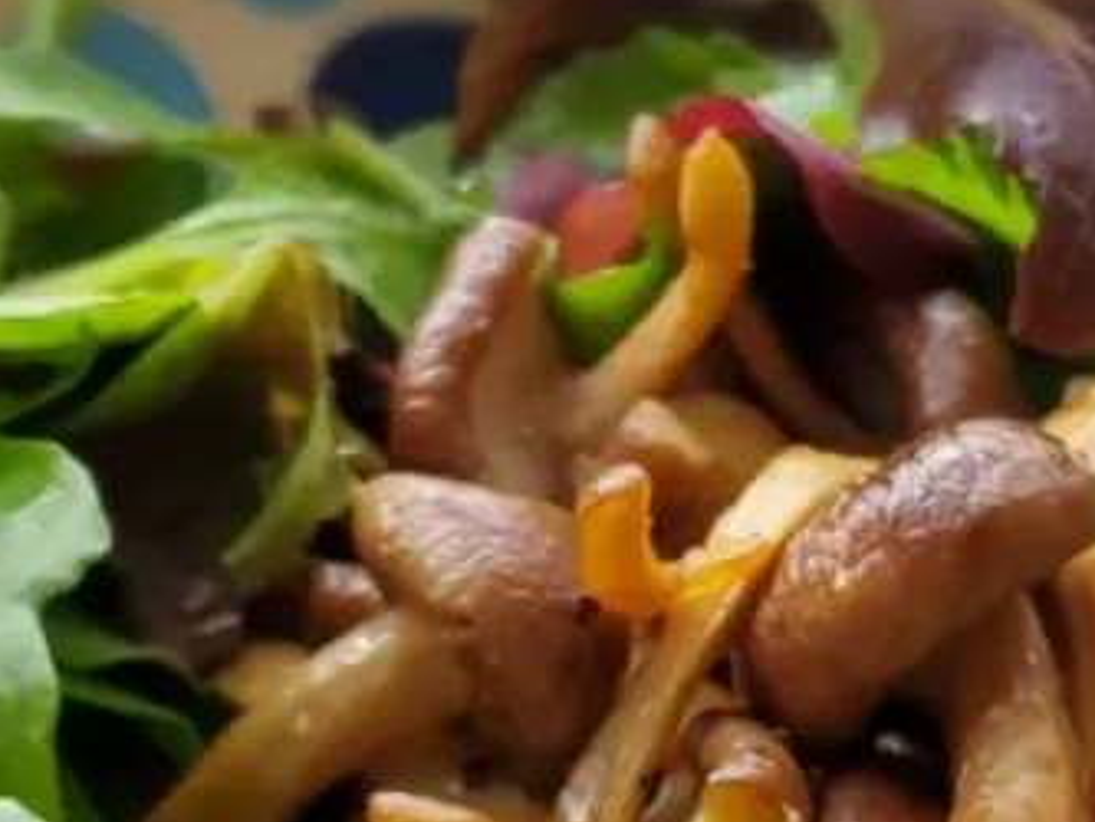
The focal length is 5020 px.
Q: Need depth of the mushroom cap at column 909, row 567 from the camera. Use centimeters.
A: around 33.3 centimeters
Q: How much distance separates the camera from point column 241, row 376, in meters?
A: around 0.364 meters
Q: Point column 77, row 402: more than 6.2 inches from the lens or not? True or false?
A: true
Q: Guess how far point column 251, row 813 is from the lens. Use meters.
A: around 0.347 meters
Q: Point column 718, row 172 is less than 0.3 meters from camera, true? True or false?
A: false
